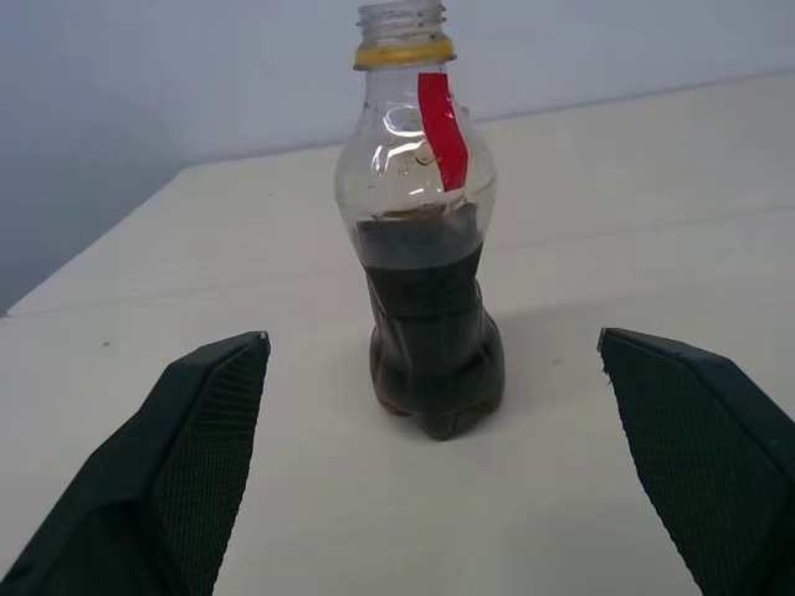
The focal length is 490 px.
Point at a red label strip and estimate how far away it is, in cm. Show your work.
Position in the image: (440, 123)
Edges: (427, 74), (459, 188)
Span in pixels = √((459 - 427)² + (188 - 74)²) = 118 px
Real span ≈ 3.6 cm
Distance = focal length × real span / span in pixels = 490 × 3.6 / 118 = 14.9 cm
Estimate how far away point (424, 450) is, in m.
0.202
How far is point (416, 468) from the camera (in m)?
0.195
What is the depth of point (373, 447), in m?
0.206
